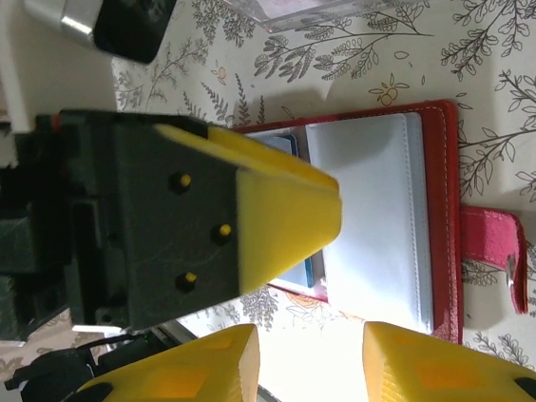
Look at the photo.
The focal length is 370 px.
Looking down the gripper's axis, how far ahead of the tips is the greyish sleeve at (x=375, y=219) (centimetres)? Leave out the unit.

7.7

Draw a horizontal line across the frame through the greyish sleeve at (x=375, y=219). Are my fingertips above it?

no

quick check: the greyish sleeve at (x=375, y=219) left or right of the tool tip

right

